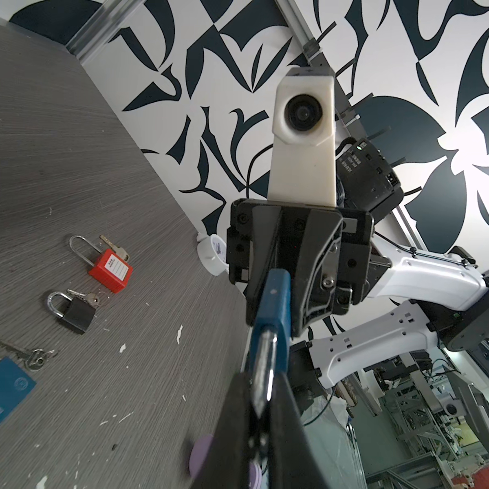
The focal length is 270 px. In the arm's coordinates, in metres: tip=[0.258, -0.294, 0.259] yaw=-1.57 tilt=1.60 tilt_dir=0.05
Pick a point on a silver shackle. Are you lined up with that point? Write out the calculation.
Silver shackle: pixel (263, 367)
Where the gripper would land if lowered straight down: left of the picture
Offset right in the picture ~ -0.013 m (measured parallel to the ground, though from here the point appears right of the landing spot)
Offset up in the picture ~ -0.007 m
Picture right, in the arm's axes = (cos(yaw), sin(yaw)) = (cos(-1.57), sin(-1.57)) = (0.001, -1.000)
Picture up, in the arm's axes = (-sin(yaw), cos(yaw)) = (1.000, 0.001)
Move = offset right * picture right + offset up * picture up = -0.013 * (0.001, -1.000) + (-0.007) * (1.000, 0.001) = (-0.007, 0.013) m
Goal = tip + move = (0.258, -0.294) + (-0.007, 0.013) = (0.251, -0.281) m
Distance to move = sqrt((-0.007)**2 + 0.013**2) = 0.015 m
Lined up (within 0.02 m)? 0.015 < 0.02, so yes
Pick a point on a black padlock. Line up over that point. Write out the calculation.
Black padlock: pixel (76, 310)
Where the gripper would land if lowered straight down: left of the picture
Offset right in the picture ~ -0.032 m (measured parallel to the ground, though from here the point appears right of the landing spot)
Offset up in the picture ~ 0.185 m
Picture right, in the arm's axes = (cos(yaw), sin(yaw)) = (cos(-1.57), sin(-1.57)) = (0.001, -1.000)
Picture up, in the arm's axes = (-sin(yaw), cos(yaw)) = (1.000, 0.001)
Move = offset right * picture right + offset up * picture up = -0.032 * (0.001, -1.000) + 0.185 * (1.000, 0.001) = (0.185, 0.032) m
Goal = tip + move = (0.258, -0.294) + (0.185, 0.032) = (0.443, -0.262) m
Distance to move = sqrt(0.185**2 + 0.032**2) = 0.188 m
Lined up to begin with (within 0.02 m)? 0.188 >= 0.02, so no
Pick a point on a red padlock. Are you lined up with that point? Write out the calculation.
Red padlock: pixel (111, 269)
Where the gripper would land if lowered straight down: left of the picture
Offset right in the picture ~ -0.034 m (measured parallel to the ground, though from here the point appears right of the landing spot)
Offset up in the picture ~ 0.254 m
Picture right, in the arm's axes = (cos(yaw), sin(yaw)) = (cos(-1.57), sin(-1.57)) = (0.001, -1.000)
Picture up, in the arm's axes = (-sin(yaw), cos(yaw)) = (1.000, 0.001)
Move = offset right * picture right + offset up * picture up = -0.034 * (0.001, -1.000) + 0.254 * (1.000, 0.001) = (0.254, 0.034) m
Goal = tip + move = (0.258, -0.294) + (0.254, 0.034) = (0.512, -0.260) m
Distance to move = sqrt(0.254**2 + 0.034**2) = 0.256 m
Lined up (within 0.02 m)? 0.256 >= 0.02, so no
